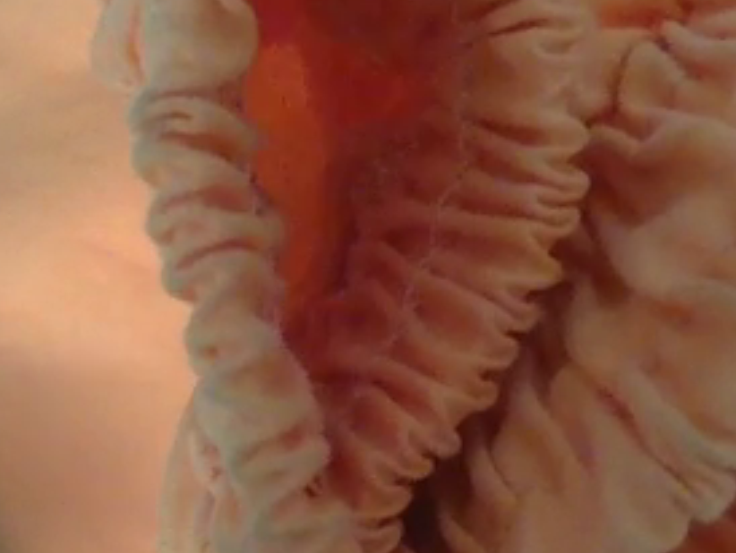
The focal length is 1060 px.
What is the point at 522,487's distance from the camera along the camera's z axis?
73 millimetres

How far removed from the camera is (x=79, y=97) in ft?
0.609

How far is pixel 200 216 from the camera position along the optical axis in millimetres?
70

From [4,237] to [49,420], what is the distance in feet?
0.110

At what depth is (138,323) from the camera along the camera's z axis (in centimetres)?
18.9

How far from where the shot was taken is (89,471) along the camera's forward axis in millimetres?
193

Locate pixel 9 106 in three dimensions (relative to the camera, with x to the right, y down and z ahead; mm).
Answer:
(-62, -29, 189)

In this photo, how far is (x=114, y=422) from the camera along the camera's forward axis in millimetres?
191

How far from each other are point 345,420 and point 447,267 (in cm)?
1.4

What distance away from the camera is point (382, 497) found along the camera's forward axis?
0.245 feet

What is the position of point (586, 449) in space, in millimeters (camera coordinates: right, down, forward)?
(15, 12, 70)

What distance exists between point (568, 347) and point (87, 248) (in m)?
0.130

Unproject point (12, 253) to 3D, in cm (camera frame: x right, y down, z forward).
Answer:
(-6.3, -0.4, 19.0)

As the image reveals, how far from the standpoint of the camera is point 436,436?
3.00 inches

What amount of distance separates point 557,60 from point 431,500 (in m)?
0.034

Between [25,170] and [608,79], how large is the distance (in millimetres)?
134

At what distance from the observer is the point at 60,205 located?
189 millimetres
